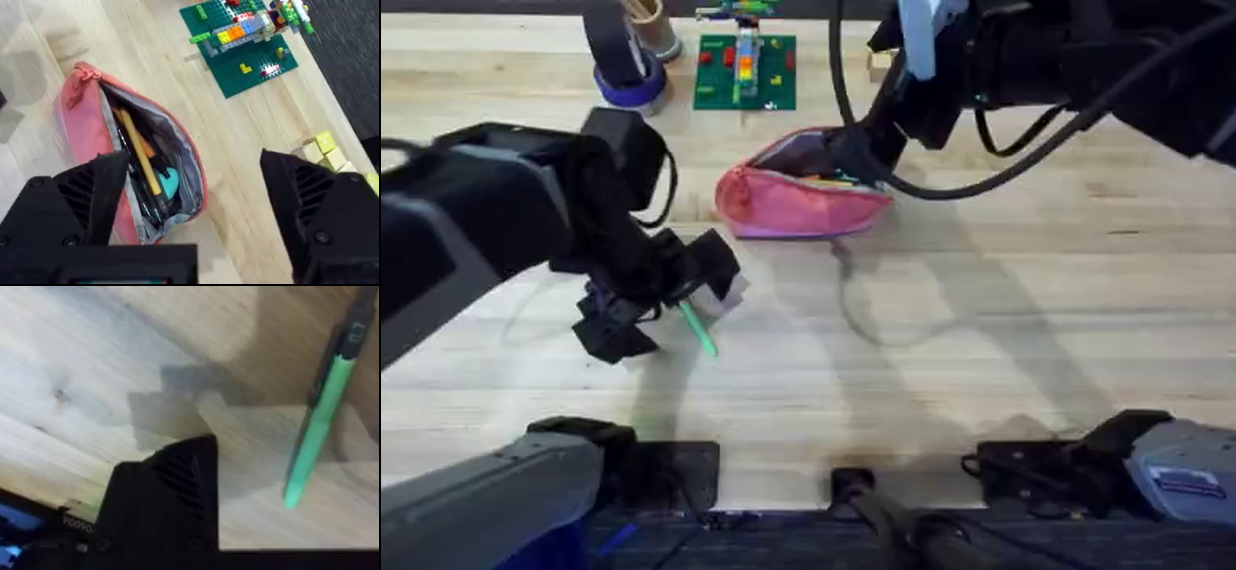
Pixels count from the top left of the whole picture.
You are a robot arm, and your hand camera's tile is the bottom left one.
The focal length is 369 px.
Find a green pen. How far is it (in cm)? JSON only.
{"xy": [326, 407], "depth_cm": 18.7}
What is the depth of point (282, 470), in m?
0.226
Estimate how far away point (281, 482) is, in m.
0.233
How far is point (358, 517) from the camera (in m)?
0.258
